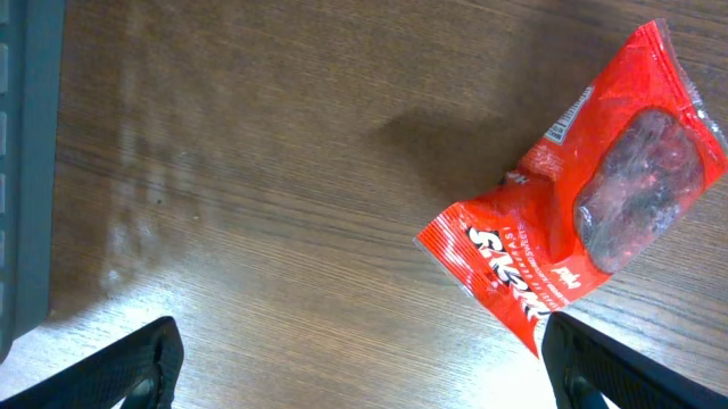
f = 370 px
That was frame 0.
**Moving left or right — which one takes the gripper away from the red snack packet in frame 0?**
left

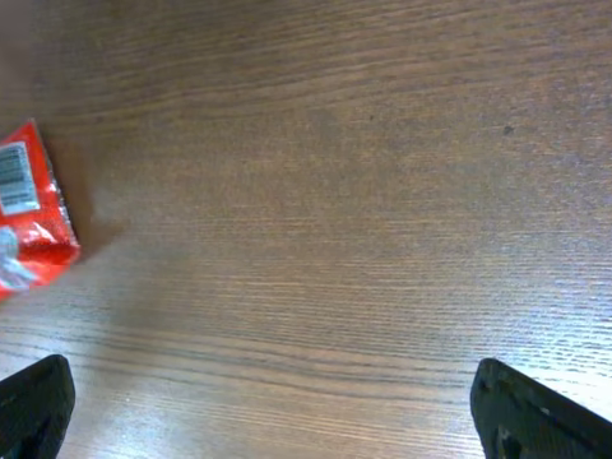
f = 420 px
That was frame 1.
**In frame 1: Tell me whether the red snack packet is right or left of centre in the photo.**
left

